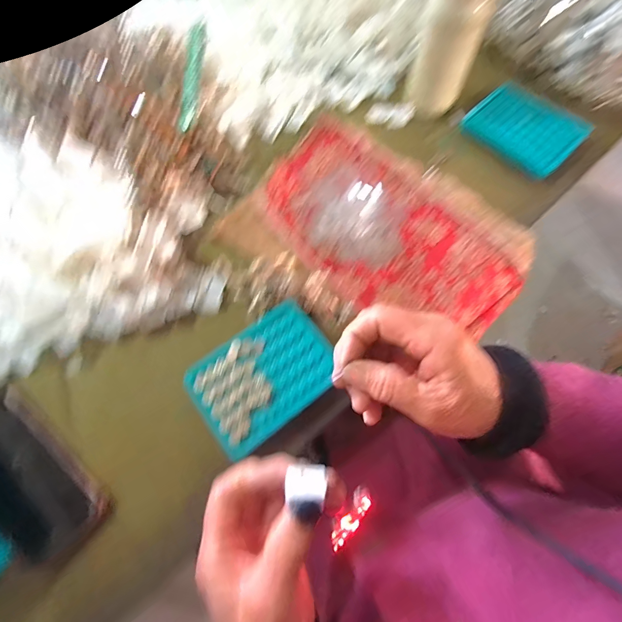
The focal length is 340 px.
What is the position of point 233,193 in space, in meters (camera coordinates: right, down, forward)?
(-0.097, -0.147, 0.429)

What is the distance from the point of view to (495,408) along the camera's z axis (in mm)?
216

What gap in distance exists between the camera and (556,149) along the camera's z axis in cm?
43.1

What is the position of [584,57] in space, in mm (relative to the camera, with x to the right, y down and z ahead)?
(345, -319, 433)

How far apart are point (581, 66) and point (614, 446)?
18.68 inches

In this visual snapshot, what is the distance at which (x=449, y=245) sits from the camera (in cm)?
40.1

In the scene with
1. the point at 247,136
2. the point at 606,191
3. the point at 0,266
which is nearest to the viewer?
the point at 0,266

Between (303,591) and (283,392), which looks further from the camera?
(283,392)

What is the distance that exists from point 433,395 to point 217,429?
19.9 centimetres

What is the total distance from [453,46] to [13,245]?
514 mm

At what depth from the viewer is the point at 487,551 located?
247 mm

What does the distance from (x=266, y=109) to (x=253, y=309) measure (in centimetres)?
28.9

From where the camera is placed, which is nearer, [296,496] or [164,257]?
[296,496]

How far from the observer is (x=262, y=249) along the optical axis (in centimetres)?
39.9

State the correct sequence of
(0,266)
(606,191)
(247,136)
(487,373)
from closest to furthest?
(487,373), (0,266), (247,136), (606,191)

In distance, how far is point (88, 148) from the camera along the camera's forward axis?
14.23 inches

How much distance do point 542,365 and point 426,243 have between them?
19.3cm

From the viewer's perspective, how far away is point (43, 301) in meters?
0.336

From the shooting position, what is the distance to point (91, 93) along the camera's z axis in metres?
0.366

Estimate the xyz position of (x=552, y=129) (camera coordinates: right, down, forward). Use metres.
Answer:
(0.308, -0.231, 0.437)

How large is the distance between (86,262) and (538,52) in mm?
616

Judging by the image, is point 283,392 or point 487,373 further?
point 283,392

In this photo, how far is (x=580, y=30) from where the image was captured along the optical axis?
0.427 metres
